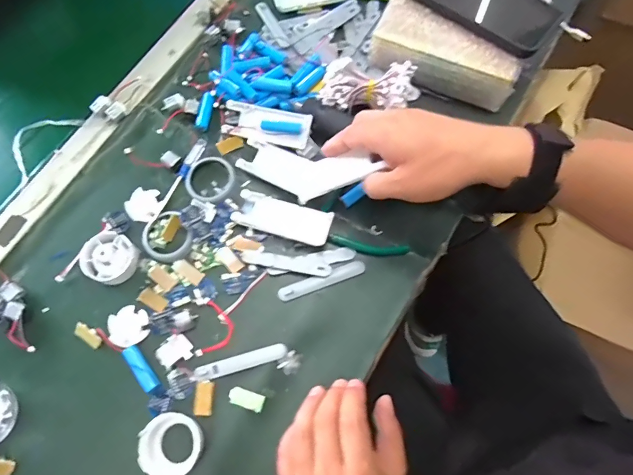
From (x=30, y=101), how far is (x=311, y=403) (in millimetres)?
532

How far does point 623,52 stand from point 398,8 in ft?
2.773

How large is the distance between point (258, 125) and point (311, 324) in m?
0.243

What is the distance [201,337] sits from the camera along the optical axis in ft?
1.366

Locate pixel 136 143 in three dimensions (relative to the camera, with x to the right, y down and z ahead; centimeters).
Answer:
(-22.2, -11.5, 48.2)

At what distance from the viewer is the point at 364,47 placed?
1.754ft

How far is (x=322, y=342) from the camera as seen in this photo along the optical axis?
47.8 cm

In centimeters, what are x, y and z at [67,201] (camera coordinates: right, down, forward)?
(-29.8, -4.3, 46.1)

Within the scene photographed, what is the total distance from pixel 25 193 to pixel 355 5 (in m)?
0.479

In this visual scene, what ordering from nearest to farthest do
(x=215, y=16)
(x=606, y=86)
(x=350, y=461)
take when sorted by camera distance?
(x=350, y=461) < (x=215, y=16) < (x=606, y=86)

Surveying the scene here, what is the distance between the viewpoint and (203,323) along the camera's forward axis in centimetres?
42.2

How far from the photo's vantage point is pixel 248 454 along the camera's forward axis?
0.387 m

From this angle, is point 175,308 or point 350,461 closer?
point 350,461

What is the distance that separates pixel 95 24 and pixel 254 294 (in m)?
0.465

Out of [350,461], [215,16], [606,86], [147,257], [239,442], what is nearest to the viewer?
[350,461]

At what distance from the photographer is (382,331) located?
482 millimetres

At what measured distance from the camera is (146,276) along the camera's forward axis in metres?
0.433

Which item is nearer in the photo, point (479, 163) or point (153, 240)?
point (479, 163)

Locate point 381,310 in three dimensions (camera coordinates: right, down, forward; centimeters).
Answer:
(7.3, 8.4, 48.0)

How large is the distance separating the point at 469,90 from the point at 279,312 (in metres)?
0.342

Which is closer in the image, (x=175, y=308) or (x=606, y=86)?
(x=175, y=308)

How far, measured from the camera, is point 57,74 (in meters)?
0.538

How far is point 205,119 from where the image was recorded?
1.610ft
